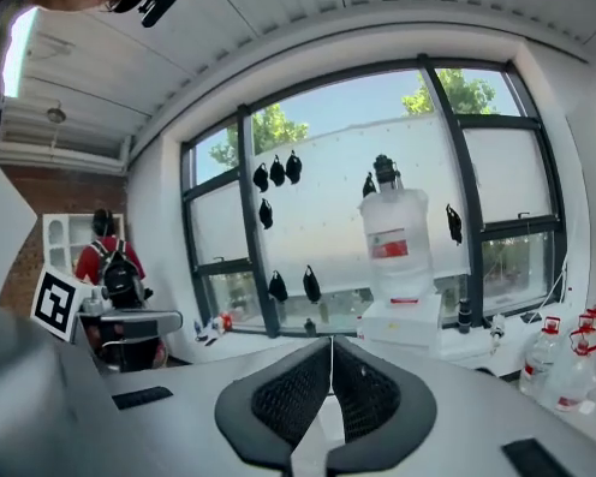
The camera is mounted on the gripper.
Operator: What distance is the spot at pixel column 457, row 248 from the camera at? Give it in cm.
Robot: Close to 97.8 cm.
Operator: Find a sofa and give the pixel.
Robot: This image doesn't seem to have a sofa in it.
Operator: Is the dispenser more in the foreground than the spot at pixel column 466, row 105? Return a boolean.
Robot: True
